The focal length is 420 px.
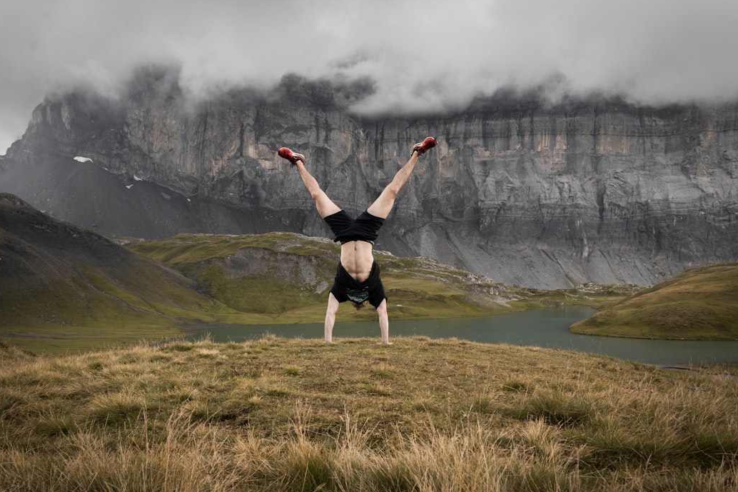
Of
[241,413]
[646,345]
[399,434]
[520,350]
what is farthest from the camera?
[646,345]

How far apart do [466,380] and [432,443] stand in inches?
193

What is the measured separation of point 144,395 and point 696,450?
6.97m

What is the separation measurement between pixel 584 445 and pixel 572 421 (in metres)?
1.35

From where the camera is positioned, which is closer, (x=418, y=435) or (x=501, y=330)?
(x=418, y=435)

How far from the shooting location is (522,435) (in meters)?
4.32

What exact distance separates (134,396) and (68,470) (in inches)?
138

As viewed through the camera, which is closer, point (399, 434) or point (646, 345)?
point (399, 434)

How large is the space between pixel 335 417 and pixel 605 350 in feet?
159

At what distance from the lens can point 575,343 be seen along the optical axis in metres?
50.5

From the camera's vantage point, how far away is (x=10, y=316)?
233 feet

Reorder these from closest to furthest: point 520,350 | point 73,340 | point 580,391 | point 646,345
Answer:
1. point 580,391
2. point 520,350
3. point 646,345
4. point 73,340

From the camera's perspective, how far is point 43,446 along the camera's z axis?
14.2 feet

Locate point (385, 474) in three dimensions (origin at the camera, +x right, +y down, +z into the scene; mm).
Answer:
(116, 1655, 2997)

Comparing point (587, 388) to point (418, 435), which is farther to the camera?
point (587, 388)

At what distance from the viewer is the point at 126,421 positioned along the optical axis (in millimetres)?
5344

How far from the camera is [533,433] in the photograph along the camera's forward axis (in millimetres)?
4174

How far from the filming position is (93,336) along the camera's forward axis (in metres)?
65.7

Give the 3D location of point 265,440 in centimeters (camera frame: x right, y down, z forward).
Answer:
(-108, 203, 429)

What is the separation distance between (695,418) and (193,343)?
1268 cm

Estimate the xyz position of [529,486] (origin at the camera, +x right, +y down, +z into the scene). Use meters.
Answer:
(1.09, 1.64, 2.83)

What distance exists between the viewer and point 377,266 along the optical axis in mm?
12326

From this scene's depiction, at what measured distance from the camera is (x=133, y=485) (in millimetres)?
2707
